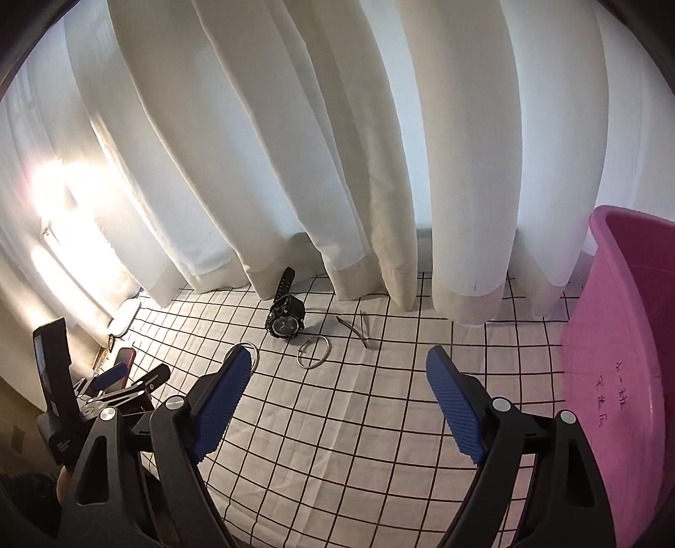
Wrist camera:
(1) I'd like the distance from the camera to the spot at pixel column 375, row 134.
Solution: 20.3 cm
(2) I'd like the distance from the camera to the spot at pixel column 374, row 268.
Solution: 36.9 cm
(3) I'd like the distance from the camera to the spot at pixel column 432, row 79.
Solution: 13.3 cm
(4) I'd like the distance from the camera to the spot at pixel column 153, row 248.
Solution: 49.3 cm
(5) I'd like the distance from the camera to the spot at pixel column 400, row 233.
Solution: 28.0 cm
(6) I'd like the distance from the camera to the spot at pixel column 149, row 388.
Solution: 18.0 cm
